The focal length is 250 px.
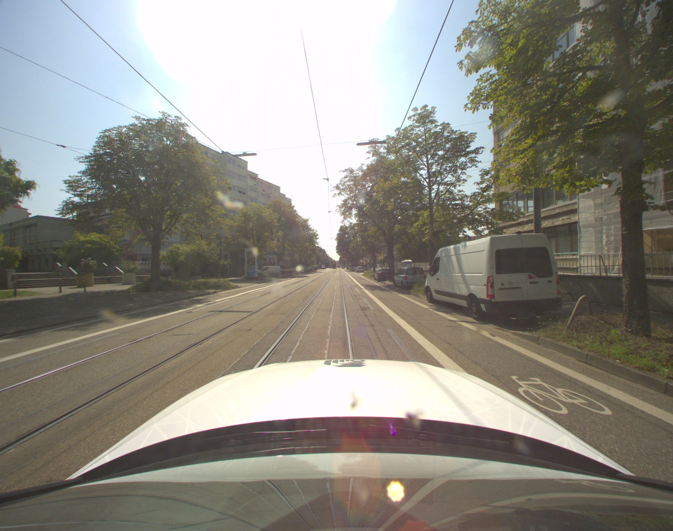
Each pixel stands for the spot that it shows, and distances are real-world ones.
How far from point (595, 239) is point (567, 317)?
17847mm

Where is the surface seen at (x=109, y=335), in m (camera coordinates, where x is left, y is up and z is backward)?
(5.34, -1.62, -5.80)

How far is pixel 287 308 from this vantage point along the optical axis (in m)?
9.27

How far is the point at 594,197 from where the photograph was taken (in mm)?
17154

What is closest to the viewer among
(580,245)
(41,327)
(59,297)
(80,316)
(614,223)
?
(41,327)

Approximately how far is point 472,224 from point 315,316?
909 cm

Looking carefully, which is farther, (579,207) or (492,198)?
(579,207)

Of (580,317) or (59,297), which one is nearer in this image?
(580,317)

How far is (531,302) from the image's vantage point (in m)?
6.78

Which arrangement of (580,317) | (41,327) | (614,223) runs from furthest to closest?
(614,223) > (41,327) > (580,317)

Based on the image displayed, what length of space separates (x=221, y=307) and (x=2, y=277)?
67.4 ft

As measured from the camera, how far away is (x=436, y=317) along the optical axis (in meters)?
7.89

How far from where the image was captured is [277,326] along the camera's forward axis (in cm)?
646

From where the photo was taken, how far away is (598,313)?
5449 mm

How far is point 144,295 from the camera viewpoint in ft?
44.8

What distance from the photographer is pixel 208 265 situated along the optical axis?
107 feet

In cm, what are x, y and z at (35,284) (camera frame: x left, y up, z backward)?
(2255, -147, -1857)

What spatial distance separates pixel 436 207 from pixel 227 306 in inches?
412

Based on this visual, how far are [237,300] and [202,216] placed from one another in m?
11.4

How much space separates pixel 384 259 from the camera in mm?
73339

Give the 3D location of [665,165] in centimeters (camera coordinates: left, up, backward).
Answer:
(-725, 218, -564)

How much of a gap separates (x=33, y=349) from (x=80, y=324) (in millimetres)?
2769

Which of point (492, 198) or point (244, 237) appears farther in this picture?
point (244, 237)
